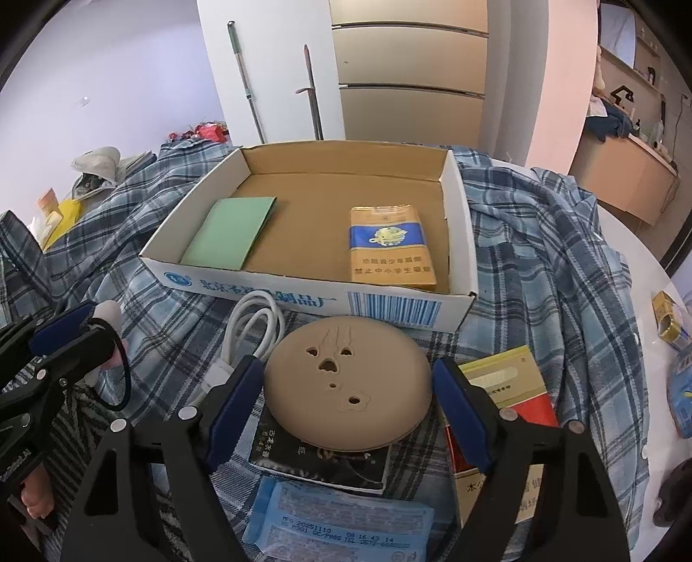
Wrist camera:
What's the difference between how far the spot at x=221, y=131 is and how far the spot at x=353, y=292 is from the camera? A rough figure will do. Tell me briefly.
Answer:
By about 2.27 m.
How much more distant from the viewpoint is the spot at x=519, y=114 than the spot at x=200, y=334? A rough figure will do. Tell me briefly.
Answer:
0.65 m.
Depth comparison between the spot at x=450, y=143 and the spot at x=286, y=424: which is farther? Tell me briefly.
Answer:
The spot at x=450, y=143, I'd say.
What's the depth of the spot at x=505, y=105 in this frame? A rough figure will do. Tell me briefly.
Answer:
About 0.95 m.
